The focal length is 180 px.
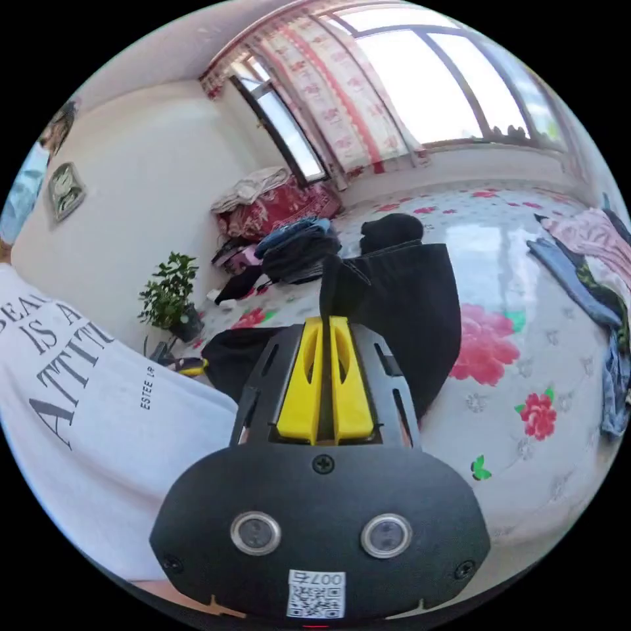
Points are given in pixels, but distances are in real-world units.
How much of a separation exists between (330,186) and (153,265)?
81.11 inches

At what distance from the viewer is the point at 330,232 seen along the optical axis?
2.743 feet

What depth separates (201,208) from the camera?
1.382 metres

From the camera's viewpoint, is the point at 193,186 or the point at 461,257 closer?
the point at 461,257

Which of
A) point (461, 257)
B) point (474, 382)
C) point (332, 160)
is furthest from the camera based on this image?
point (332, 160)

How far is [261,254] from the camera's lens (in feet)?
2.872

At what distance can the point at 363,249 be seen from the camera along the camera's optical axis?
31.33 inches

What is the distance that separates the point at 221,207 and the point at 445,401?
1.981 metres

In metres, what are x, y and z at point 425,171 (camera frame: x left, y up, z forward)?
(-1.156, 1.560, 1.310)

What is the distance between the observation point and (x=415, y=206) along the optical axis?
118.6 centimetres

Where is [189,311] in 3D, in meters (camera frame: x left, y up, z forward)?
(0.753, 0.067, 0.981)

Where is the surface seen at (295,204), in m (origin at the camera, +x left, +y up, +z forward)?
(0.175, 1.152, 1.595)

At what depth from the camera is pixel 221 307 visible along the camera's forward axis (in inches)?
47.76

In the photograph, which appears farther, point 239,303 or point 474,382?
point 239,303

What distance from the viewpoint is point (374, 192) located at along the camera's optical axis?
176.0cm

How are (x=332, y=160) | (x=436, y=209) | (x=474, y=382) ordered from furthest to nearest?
(x=332, y=160) → (x=436, y=209) → (x=474, y=382)

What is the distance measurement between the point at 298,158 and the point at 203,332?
1.923 metres

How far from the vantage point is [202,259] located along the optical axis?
4.872 ft

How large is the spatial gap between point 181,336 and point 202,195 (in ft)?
4.588

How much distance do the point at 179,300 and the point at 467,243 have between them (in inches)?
56.08

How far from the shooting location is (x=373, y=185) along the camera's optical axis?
5.564 feet

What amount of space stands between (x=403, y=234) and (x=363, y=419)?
0.825 m
